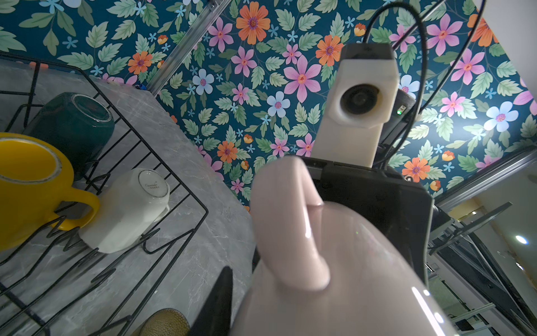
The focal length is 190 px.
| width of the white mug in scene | 7.4 centimeters |
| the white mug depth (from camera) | 24.9 centimeters |
